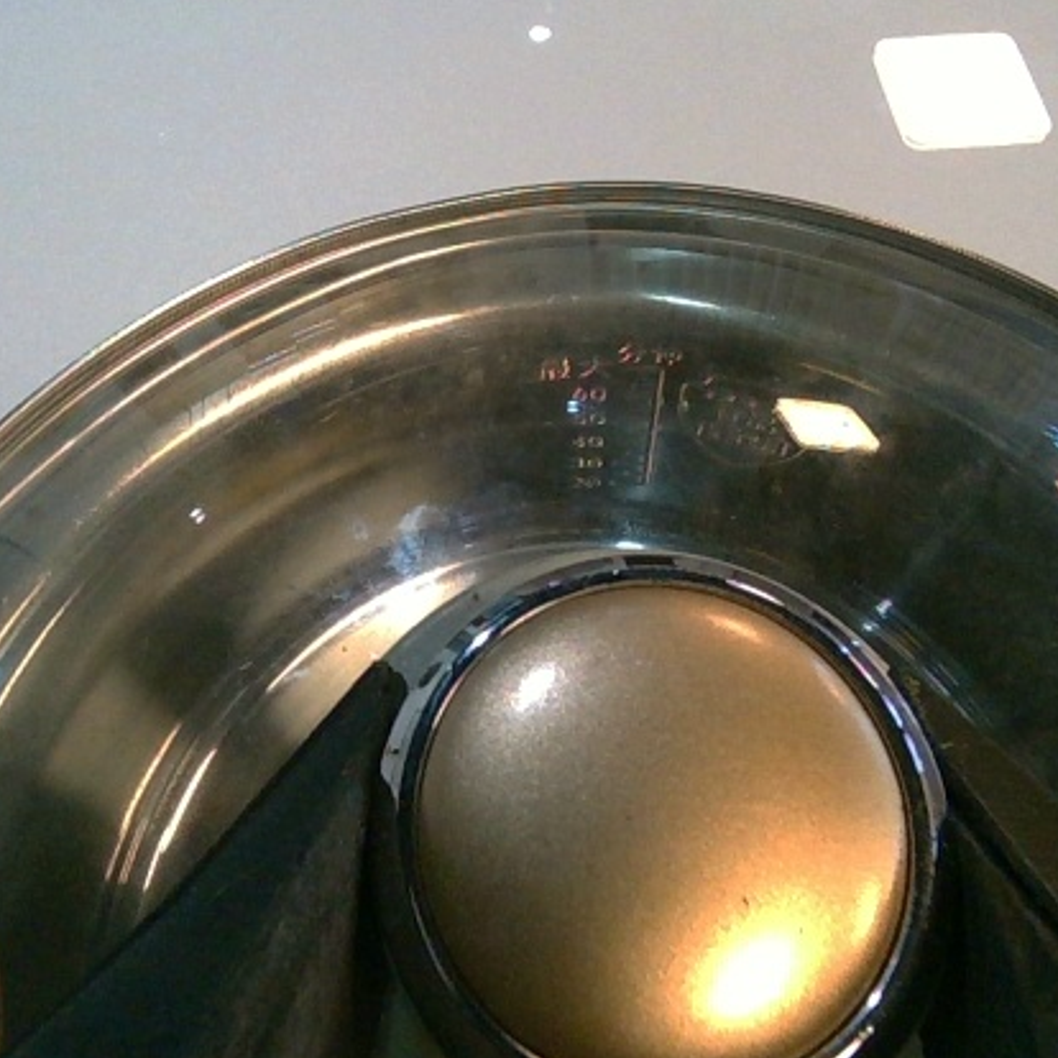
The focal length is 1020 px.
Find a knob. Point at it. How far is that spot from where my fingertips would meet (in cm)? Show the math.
Where the fingertips would meet: pixel (632, 702), depth ≈ 10.2 cm
Knob: pixel (660, 842), depth ≈ 7.8 cm
Ahead = object depth - fingertip depth = 7.8 - 10.2 = -2.4 cm
Right of the fingertips ≈ 0.0 cm
Down from the fingertips ≈ 0.6 cm
Distance = sqrt(ahead^2 + right^2 + down^2) = sqrt((-2.4)^2 + 0.0^2 + 0.6^2) = 2.5 cm
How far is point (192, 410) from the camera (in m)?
0.171
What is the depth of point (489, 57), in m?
0.432
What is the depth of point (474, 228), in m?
0.185
